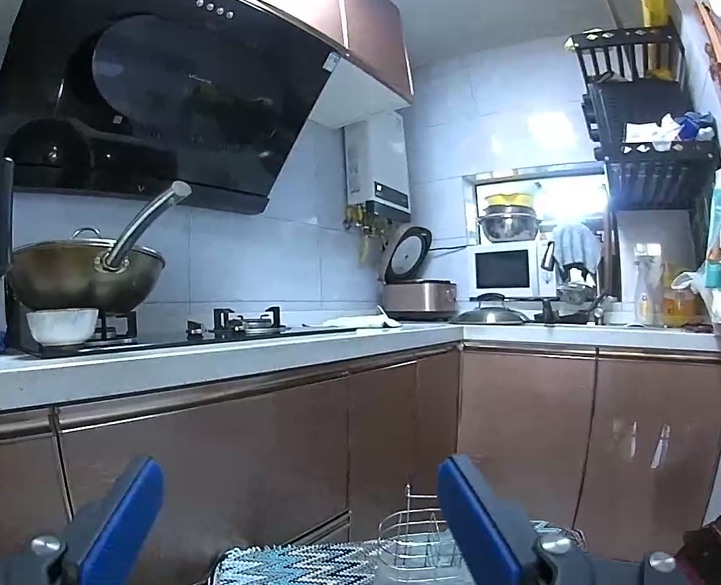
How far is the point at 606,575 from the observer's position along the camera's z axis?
6.5 cm

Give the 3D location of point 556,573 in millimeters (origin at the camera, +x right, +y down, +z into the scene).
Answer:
(45, 57, 67)

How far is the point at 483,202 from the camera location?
190.8cm

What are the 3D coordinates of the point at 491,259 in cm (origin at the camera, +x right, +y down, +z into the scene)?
(59.1, -15.8, 180.4)

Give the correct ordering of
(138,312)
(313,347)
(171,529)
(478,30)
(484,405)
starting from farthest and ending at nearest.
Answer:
(478,30) > (484,405) > (138,312) > (313,347) > (171,529)

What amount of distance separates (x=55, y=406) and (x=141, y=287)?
34.7cm

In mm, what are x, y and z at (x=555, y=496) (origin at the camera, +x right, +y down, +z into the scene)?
(635, 603, 1086)

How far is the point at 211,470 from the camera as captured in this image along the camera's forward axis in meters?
0.546

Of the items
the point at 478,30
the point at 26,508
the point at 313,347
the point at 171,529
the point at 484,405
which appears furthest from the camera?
the point at 478,30

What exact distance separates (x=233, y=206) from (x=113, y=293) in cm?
68.1

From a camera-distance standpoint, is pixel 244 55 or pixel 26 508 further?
pixel 244 55

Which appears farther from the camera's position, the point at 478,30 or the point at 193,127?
the point at 478,30

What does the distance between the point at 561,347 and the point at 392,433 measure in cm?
57.5

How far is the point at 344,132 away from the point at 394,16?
1.943 ft

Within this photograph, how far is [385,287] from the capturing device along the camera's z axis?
5.982 feet

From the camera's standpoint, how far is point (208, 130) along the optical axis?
966mm

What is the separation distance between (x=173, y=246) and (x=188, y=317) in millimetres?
217

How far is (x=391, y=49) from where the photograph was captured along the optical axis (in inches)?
55.28

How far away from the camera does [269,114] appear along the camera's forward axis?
108.7cm

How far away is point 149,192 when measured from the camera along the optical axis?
0.997 metres

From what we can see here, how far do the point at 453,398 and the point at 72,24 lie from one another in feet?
4.704

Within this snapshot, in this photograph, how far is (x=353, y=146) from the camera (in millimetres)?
1756

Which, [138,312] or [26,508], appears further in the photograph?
[138,312]
